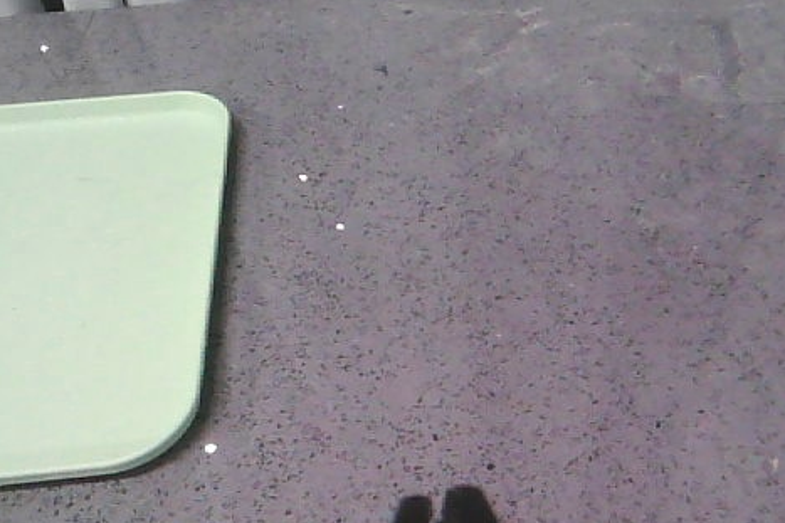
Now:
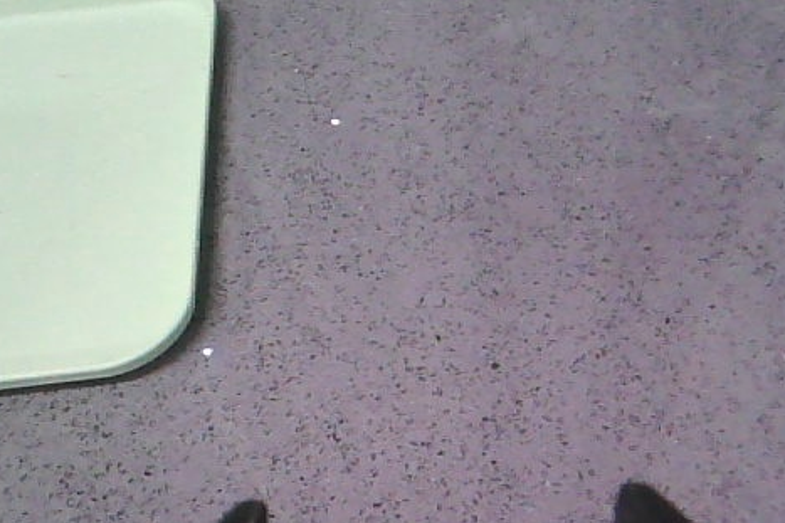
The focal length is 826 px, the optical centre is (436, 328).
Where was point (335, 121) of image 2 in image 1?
[340, 226]
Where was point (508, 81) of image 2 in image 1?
[505, 191]
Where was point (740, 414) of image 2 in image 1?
[729, 519]
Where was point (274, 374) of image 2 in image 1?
[275, 471]
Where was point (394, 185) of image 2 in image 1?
[395, 288]
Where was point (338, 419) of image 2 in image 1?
[336, 518]
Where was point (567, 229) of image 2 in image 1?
[560, 333]
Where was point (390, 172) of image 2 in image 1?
[392, 275]
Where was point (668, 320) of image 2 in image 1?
[658, 424]
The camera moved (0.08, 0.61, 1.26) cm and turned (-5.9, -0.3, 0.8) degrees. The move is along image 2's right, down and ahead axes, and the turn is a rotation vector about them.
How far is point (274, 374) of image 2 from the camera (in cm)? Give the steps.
Match in image 1: (275, 471)
Lens distortion: small
Without the rotation = (275, 471) rotated by (5.9, 0.3, -0.8) degrees = (283, 387)
Disparity in y = 387 − 374 = 13 px
Pixels from centre = 387 − 328 = 59 px
Depth = (focal length × move down − pixels from centre × move ahead) ÷ disparity = (826 × 0.61 − 59 × 1.26) ÷ 13 = (503.86 − 74.34) ÷ 13 = 429.52 ÷ 13 = 33.0 cm
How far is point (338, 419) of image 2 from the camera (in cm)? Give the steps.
Match in image 1: (336, 518)
Lens distortion: small
Without the rotation = (336, 518) rotated by (5.9, 0.3, -0.8) degrees = (344, 431)
Disparity in y = 431 − 419 = 12 px
Pixels from centre = 431 − 328 = 103 px
Depth = (focal length × move down − pixels from centre × move ahead) ÷ disparity = (826 × 0.61 − 103 × 1.26) ÷ 12 = (503.86 − 129.78) ÷ 12 = 374.08 ÷ 12 = 31.2 cm
